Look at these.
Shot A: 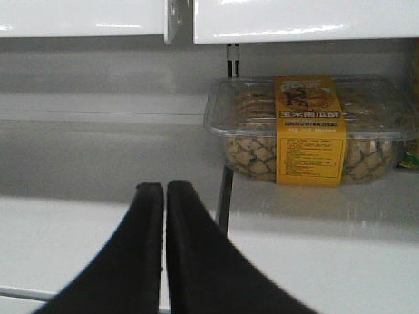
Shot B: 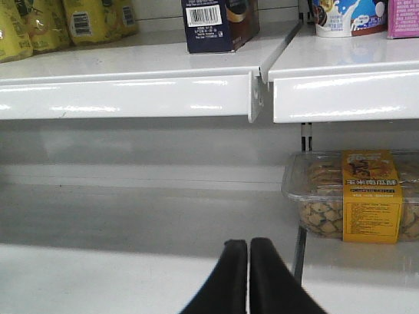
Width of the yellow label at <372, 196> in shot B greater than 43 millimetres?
Yes

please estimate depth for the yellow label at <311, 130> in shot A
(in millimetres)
Somewhere near 501 millimetres.

